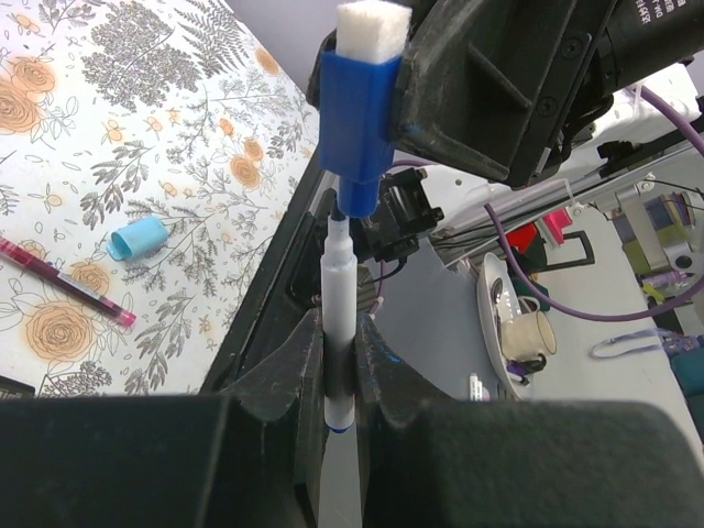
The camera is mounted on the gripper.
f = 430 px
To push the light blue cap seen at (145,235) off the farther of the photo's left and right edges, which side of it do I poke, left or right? Left
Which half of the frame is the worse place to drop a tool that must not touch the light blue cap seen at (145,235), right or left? Left
